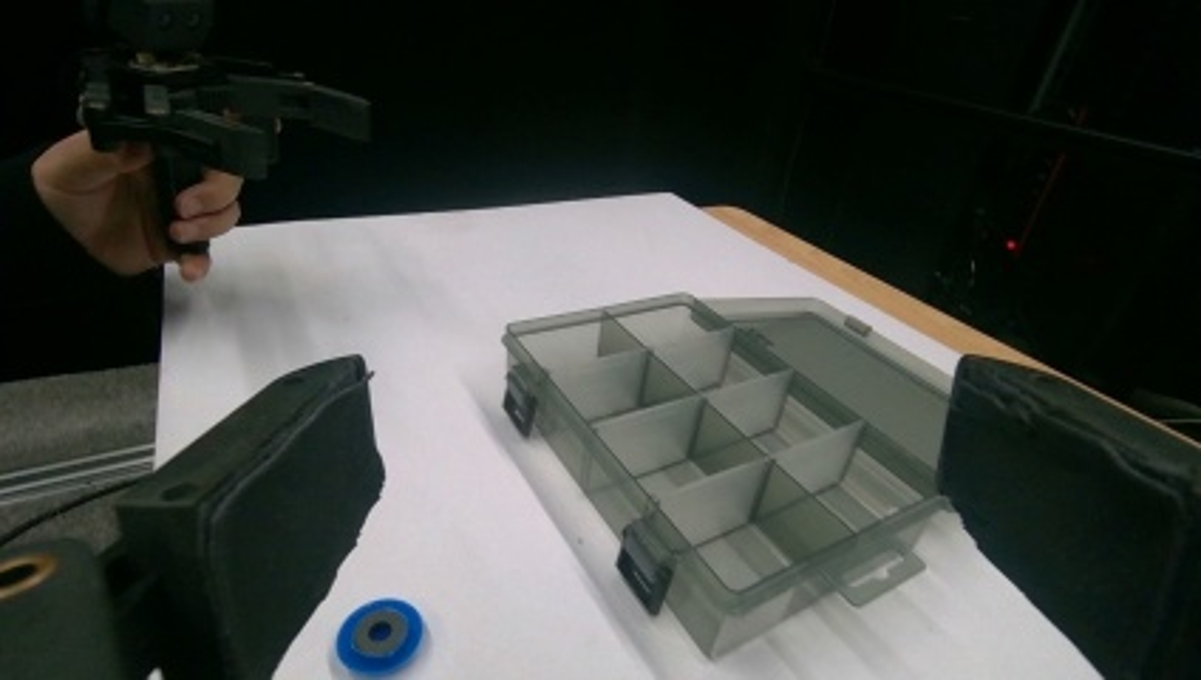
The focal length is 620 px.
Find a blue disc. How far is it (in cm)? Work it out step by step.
Location: (380, 630)
Opposite edges: (338, 636), (420, 636)
Apparent size = 420 - 338 = 82 px
Real size ~ 2.8 cm
Depth = focal length * real size / apparent size = 620 * 2.8 / 82 = 21.2 cm
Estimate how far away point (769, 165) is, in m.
1.369
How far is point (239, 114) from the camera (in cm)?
35.8
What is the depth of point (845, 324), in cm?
46.5
